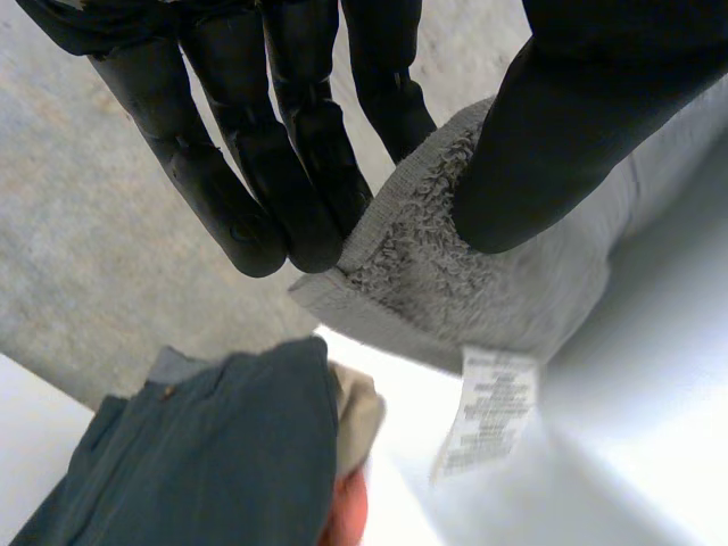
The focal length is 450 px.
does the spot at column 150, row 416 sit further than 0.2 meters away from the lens yep
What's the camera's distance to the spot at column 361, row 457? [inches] 14.6
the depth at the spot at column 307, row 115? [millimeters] 141
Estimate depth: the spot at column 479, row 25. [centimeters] 67.3
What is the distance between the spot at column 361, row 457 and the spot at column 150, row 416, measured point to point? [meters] 0.181
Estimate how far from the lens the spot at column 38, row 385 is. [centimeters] 57.8
